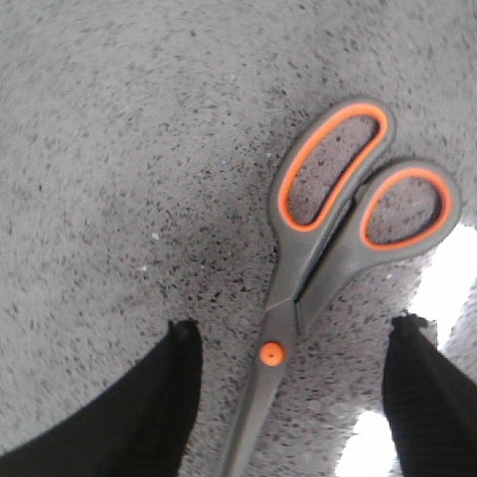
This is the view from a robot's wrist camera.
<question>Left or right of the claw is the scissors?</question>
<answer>right</answer>
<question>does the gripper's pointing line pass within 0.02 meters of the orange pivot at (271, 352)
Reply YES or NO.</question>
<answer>NO</answer>
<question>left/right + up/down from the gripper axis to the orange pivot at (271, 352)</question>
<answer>left: 0.009 meters / down: 0.058 meters</answer>
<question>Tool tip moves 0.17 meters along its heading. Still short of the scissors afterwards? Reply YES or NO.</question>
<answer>NO</answer>
